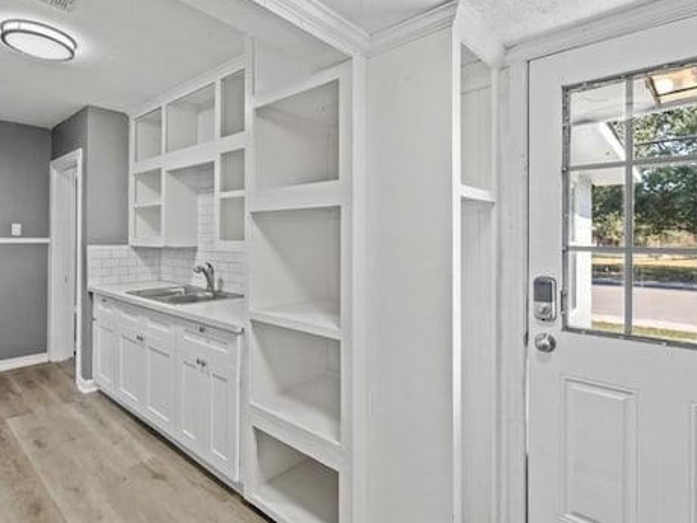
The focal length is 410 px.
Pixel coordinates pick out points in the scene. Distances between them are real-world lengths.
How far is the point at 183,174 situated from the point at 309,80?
1.72m

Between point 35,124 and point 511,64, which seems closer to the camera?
point 511,64

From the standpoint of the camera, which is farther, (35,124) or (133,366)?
(35,124)

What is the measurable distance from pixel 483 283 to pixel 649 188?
675 millimetres

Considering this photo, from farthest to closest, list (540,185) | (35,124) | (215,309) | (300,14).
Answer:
1. (35,124)
2. (215,309)
3. (540,185)
4. (300,14)

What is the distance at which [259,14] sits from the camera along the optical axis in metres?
1.33

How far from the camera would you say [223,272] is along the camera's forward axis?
2981mm

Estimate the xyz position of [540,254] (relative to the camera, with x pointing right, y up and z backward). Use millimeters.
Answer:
(769, 35, -1773)

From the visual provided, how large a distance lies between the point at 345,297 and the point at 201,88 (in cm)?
190

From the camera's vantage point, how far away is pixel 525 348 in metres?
1.83

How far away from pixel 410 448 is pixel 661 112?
151cm

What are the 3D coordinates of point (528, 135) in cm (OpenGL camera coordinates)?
(73, 53, -177)

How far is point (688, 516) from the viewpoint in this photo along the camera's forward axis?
1532 mm

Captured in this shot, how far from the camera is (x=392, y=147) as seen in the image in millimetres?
1582

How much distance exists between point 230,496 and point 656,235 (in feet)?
7.11

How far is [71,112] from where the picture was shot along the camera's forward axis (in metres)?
3.29

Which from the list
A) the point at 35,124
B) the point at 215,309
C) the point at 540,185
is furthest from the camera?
the point at 35,124

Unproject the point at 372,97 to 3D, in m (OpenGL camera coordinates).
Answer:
(0.09, 0.66, -1.63)

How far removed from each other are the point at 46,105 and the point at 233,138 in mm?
2050

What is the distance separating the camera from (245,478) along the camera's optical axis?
1.98m

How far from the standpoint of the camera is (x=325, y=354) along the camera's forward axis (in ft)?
7.50

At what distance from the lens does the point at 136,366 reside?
8.69 ft

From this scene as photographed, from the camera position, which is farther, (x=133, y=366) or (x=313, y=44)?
(x=133, y=366)
